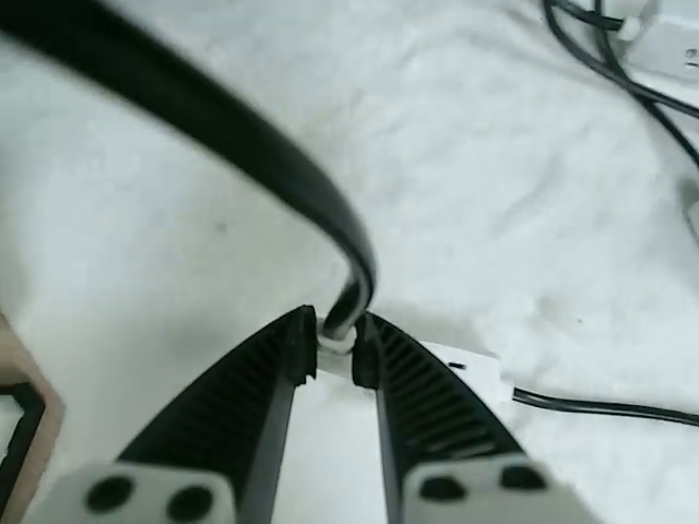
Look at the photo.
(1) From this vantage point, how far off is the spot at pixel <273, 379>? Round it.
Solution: 0.11 meters
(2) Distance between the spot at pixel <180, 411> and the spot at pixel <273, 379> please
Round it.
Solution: 0.02 meters
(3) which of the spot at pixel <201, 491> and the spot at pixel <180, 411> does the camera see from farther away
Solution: the spot at pixel <180, 411>
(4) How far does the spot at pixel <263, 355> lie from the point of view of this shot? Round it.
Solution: 0.11 meters
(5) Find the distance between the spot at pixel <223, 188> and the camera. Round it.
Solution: 0.21 meters
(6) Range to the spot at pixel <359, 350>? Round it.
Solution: 0.13 meters
